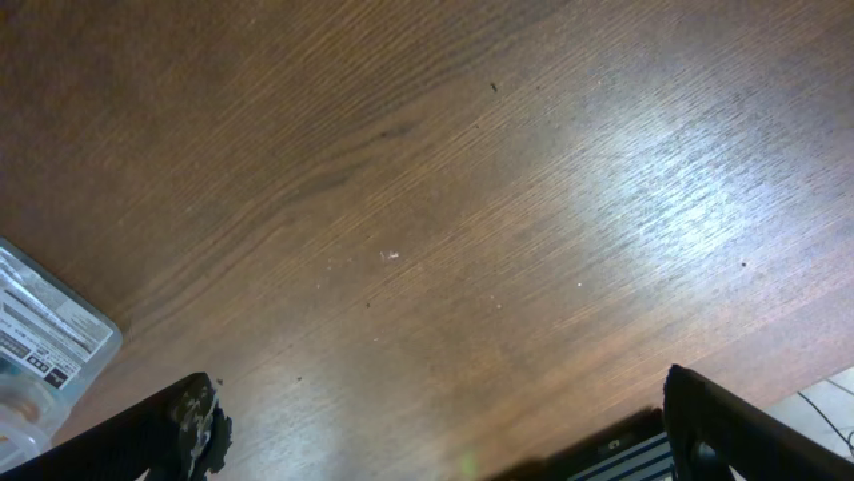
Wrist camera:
- My fingers vs the container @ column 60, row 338: how far apart, left to right, in centimetres?
- 22.8 cm to the left
- I need the approach-axis distance from the fingertips to the container. Answer in centimetres.
- 14.5 cm
